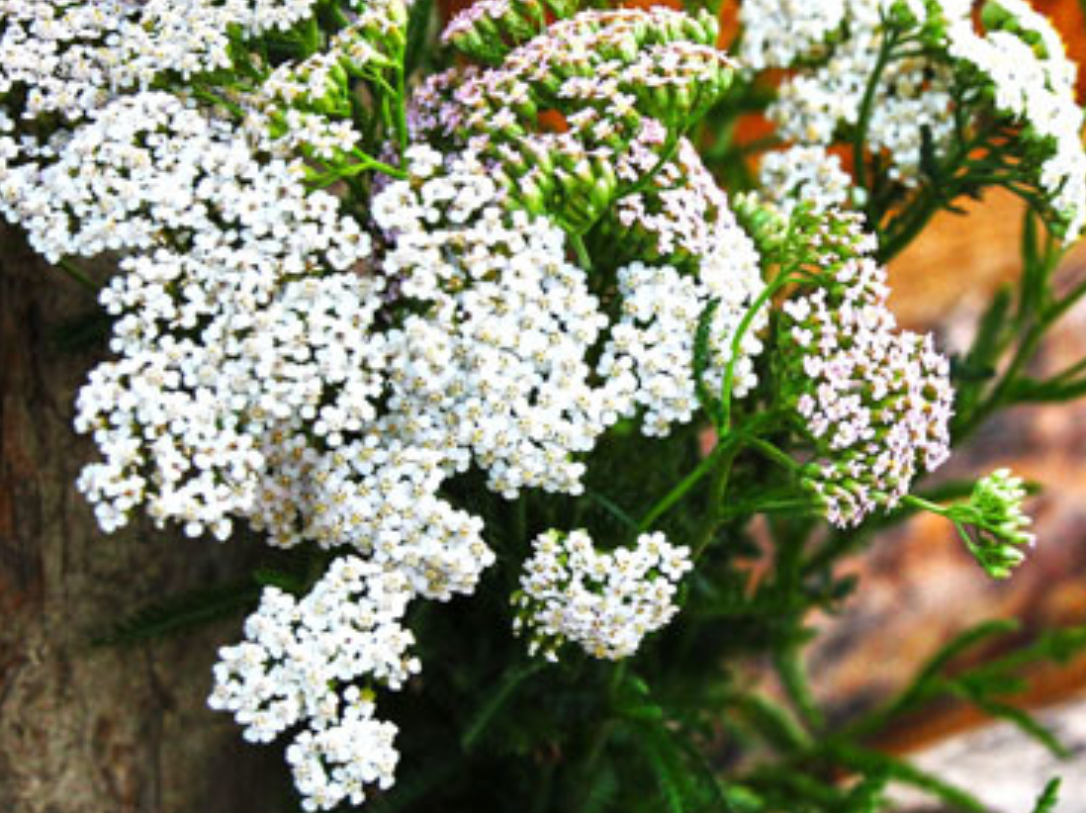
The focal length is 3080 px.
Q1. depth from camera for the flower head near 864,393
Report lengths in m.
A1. I'd say 0.662 m.

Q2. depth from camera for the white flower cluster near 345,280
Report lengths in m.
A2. I'd say 0.660 m.

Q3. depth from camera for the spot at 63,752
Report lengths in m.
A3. I'd say 0.738 m.

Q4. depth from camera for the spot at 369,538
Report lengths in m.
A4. I'd say 0.662 m.

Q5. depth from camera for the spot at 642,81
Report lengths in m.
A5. I'd say 0.659 m.

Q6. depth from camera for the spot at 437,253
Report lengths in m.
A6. I'd say 0.650 m.

